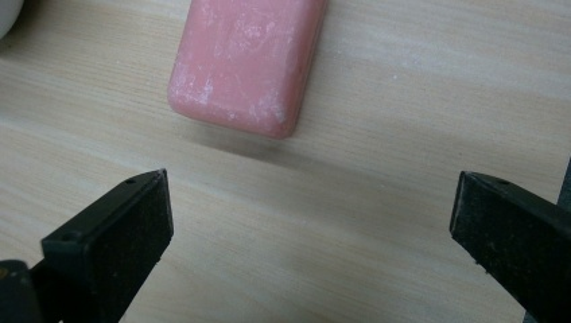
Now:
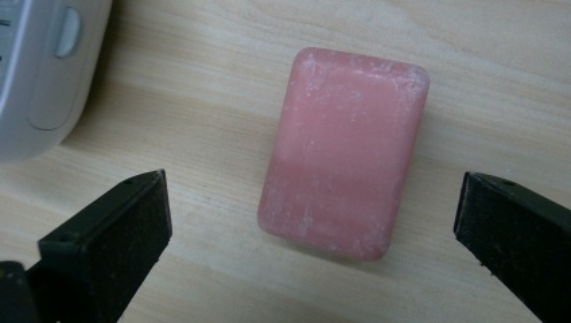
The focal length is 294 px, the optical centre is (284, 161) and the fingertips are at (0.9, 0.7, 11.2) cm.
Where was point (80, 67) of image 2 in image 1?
out of view
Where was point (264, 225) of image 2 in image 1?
[171, 98]
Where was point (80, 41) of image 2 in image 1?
out of view
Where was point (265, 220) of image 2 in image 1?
[172, 93]
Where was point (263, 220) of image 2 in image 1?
[170, 93]
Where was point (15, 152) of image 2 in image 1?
out of view
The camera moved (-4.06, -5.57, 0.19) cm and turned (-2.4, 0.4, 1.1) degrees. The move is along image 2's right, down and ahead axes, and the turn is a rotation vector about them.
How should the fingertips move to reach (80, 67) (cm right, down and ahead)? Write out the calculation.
Match in image 1: out of view, so can't triangulate
Depth by eye: about 13.1 cm
Right of the camera = (x - centre x) * depth / focal length = (80 - 284) * 13.1 / 294 = -9.1 cm
Down from the camera = (y - centre y) * depth / focal length = (67 - 161) * 13.1 / 294 = -4.2 cm
From the fingertips = (right, down, depth) - fingertips = (-9.1, -4.2, 13.1) - (0.9, 0.7, 11.2) = (-10.0, -4.9, 1.9) cm
Between the fingers? no
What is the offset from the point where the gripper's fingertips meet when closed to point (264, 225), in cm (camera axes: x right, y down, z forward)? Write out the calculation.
Match in image 1: (171, 98)
Lens distortion: small
Corrected for the turn = (171, 98) rotated by (2.4, -0.4, -1.1) degrees = (166, 87)
Disparity in y = 87 - 225 = -138 px
Pixels from centre = 87 - 161 = -74 px
Depth = (focal length * move down - pixels from centre * move ahead) / disparity = (294 * (-5.57) - (-74) * 0.19) / (-138) = (-1637.58 - (-14.06)) / (-138) = -1623.52 / (-138) = 11.8 cm
Right of the camera = (x - centre x) * depth / focal length = (264 - 284) * 11.8 / 294 = -0.8 cm
Down from the camera = (y - centre y) * depth / focal length = (225 - 161) * 11.8 / 294 = 2.6 cm
From the fingertips = (right, down, depth) - fingertips = (-0.8, 2.6, 11.8) - (0.9, 0.7, 11.2) = (-1.7, 1.9, 0.6) cm
Between the fingers? no
